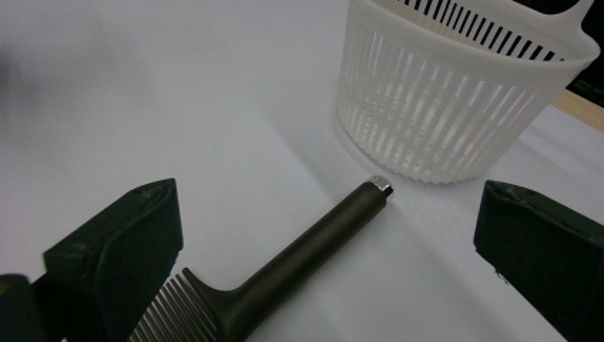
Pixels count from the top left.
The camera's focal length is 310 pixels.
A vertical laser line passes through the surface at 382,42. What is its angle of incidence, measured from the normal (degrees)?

81

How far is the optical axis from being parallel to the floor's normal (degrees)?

43

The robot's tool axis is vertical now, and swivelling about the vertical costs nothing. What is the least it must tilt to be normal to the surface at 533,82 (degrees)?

77

